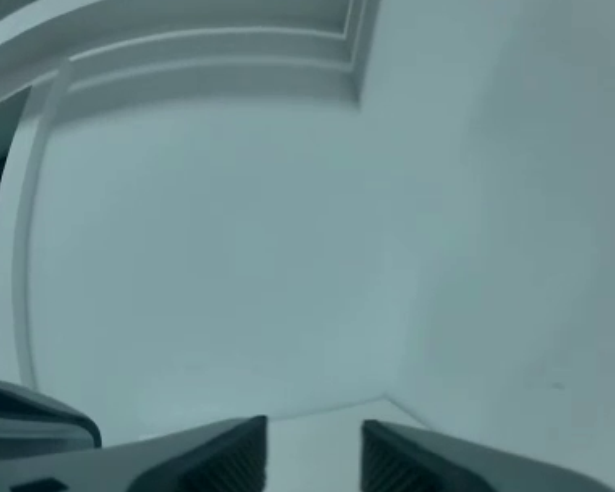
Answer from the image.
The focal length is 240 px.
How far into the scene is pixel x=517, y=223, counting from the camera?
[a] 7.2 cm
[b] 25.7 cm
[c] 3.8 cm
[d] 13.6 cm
b
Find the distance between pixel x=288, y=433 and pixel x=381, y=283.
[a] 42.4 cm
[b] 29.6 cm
a
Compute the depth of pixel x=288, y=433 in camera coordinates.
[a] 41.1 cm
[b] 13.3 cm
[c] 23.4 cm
a
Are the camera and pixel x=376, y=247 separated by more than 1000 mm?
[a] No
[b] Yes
a
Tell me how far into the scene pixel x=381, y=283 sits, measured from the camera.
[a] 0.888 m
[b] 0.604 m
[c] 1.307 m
b
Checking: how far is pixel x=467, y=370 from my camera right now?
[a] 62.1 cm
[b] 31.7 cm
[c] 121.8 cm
b
